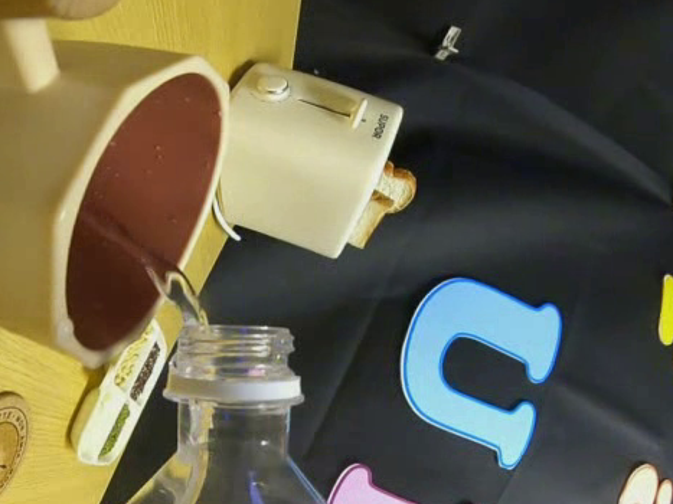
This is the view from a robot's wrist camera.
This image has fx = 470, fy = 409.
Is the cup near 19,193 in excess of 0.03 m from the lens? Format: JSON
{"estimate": true}

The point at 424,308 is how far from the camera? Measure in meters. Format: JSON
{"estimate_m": 0.78}

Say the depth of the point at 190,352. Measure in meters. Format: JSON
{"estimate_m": 0.10}

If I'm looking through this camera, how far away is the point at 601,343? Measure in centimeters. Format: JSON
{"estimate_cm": 85}

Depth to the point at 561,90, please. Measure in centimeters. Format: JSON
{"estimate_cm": 101}

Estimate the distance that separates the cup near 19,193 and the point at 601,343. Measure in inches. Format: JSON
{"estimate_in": 40}

